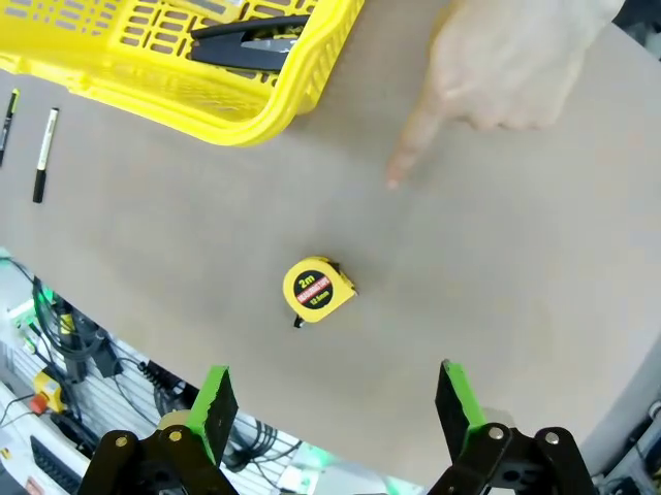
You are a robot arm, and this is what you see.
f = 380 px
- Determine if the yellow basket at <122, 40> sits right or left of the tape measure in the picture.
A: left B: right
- A
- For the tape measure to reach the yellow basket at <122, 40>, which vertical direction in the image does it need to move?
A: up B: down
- A
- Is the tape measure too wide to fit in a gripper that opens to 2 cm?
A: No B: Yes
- B
